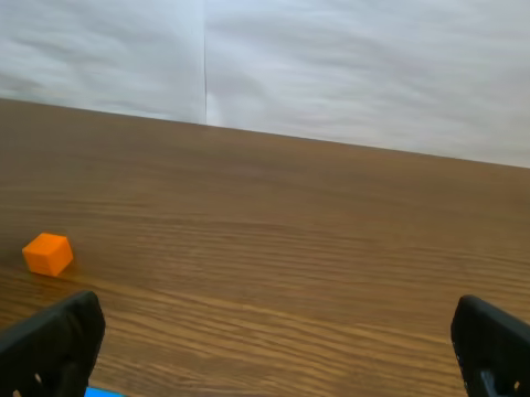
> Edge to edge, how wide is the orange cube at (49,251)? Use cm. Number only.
4.1
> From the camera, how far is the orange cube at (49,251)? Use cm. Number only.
32.0
